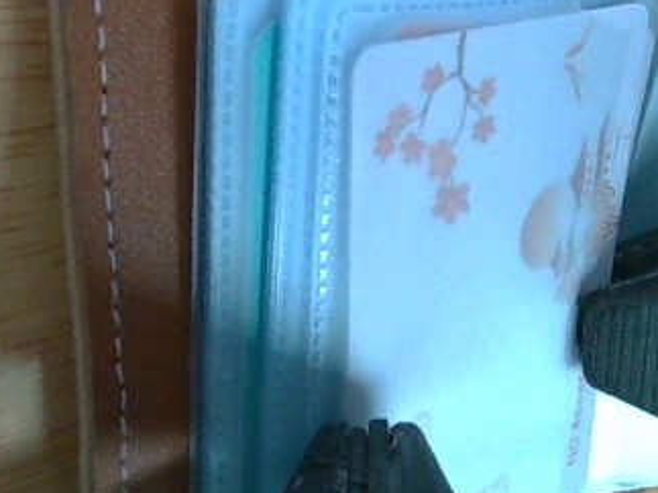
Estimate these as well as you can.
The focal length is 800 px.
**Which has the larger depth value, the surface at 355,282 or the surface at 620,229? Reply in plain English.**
The more distant is the surface at 620,229.

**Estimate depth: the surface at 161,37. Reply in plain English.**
The surface at 161,37 sits about 7.5 centimetres away.

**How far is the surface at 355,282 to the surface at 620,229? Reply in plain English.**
6.0 centimetres

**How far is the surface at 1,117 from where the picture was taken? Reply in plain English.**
Somewhere near 7.2 centimetres.

